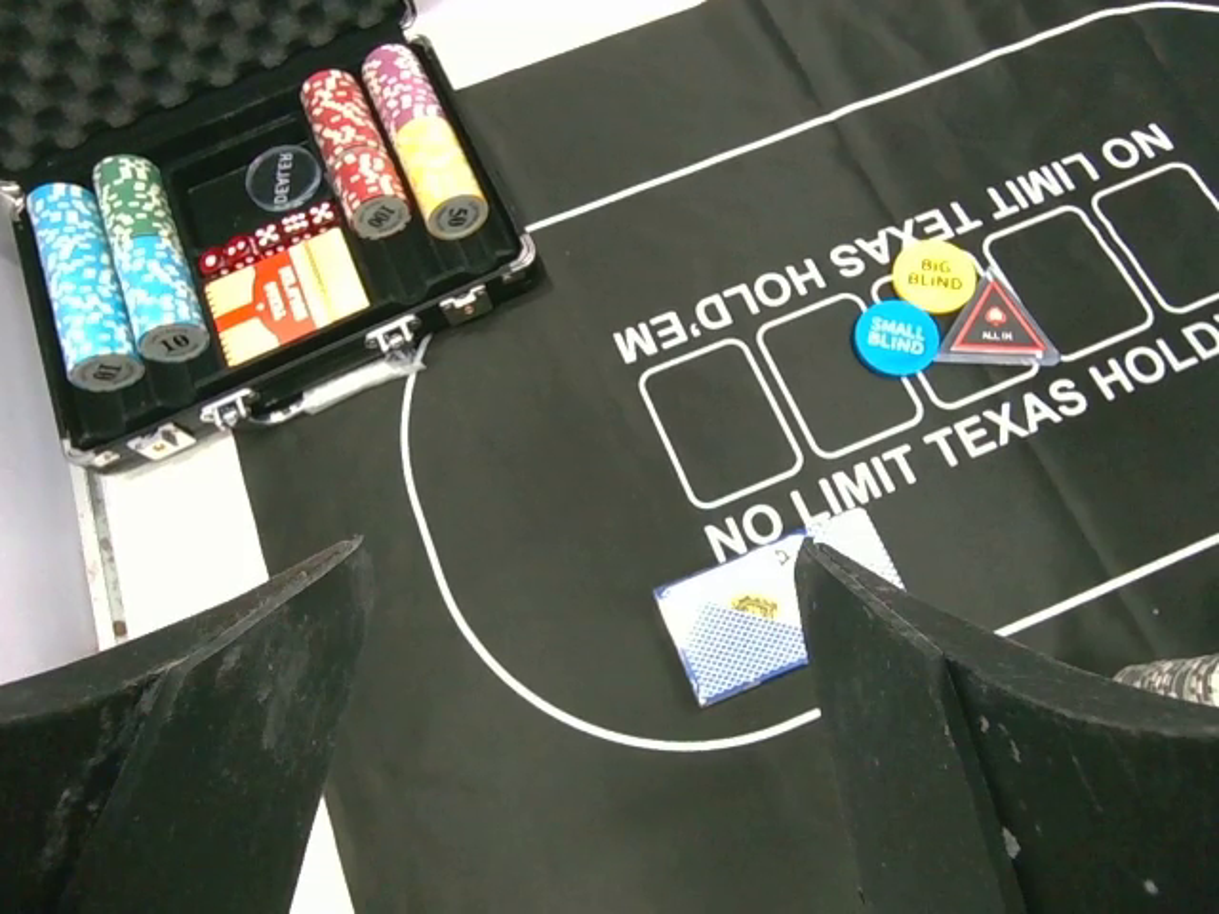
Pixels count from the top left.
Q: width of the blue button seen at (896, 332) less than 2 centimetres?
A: No
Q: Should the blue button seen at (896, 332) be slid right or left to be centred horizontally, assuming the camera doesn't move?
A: Left
